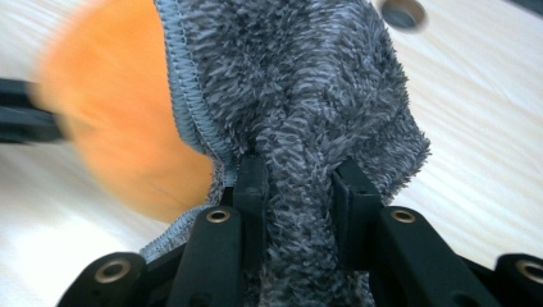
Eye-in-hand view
1. What's the range from the camera to the surface at (318, 274)? Tell me briefly.
3.1 in, roughly.
2. Depth to the surface at (524, 271), please. Tell me briefly.
Looks like 2.2 in.
3. Depth comparison between the surface at (415, 92) and the surface at (363, 233): which is farther? Tell me briefly.
The more distant is the surface at (415, 92).
4. Report the point-to-point distance between the surface at (40, 120) and the surface at (318, 274). Tell me briefly.
roughly 6.3 in
5. Is the surface at (360, 143) nearer than 2 in to the camera or not?
no
6. What's the distance to the surface at (40, 120) from the camera position? Tell me briefly.
That's 5.8 in.
7. What's the distance to the surface at (380, 100) from the camera position? Tell me briefly.
The surface at (380, 100) sits about 3.8 in away.
